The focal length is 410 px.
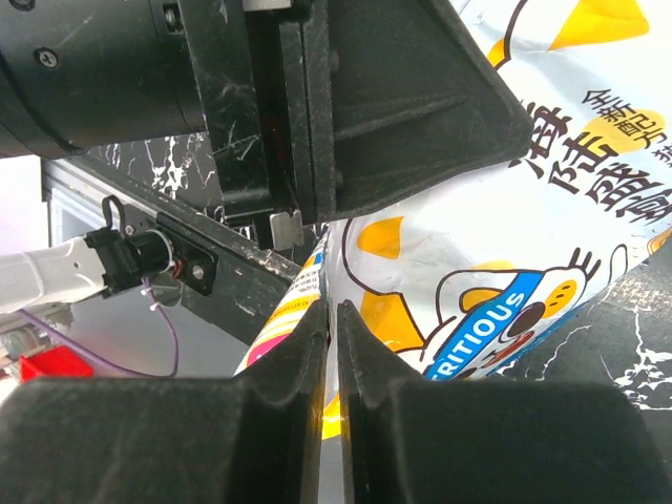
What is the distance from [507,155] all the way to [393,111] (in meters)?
0.05

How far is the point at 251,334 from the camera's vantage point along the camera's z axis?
0.58m

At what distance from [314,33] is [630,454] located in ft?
0.28

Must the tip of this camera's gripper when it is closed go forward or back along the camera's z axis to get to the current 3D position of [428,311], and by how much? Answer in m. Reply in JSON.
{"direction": "forward", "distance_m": 0.035}

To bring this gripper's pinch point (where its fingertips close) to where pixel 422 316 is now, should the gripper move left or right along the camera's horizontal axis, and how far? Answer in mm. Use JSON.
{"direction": "right", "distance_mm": 40}

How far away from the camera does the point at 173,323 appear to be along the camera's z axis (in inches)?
25.97

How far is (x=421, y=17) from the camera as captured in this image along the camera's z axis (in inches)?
4.02

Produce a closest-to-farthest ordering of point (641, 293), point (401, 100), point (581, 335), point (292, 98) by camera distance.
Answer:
point (292, 98) → point (401, 100) → point (641, 293) → point (581, 335)

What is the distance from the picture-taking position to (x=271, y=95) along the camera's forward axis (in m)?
0.09

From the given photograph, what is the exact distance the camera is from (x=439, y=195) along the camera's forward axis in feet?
0.53

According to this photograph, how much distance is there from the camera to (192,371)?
26.25 inches

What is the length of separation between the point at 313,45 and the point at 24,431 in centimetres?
8.1

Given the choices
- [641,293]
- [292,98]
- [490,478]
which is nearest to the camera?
[490,478]

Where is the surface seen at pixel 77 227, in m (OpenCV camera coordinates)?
(-0.464, -0.052, 0.730)

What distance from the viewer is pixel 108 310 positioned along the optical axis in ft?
2.45

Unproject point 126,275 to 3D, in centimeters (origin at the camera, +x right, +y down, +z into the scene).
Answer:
(-26.7, 2.5, 51.9)

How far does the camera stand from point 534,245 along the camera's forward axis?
0.575 feet

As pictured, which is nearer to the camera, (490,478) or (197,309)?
(490,478)

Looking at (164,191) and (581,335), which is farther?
(164,191)

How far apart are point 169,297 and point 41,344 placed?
0.45 meters

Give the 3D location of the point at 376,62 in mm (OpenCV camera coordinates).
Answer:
(10, -49, 104)

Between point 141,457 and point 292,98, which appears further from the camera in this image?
point 292,98

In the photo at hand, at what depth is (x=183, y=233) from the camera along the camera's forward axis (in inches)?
23.09

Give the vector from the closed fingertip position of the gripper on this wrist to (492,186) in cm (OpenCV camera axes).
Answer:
(6.3, -4.7, 1.2)

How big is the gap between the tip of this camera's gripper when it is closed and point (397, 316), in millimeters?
47

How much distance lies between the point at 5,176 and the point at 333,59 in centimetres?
79.6

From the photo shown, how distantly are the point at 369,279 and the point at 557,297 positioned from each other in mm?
93
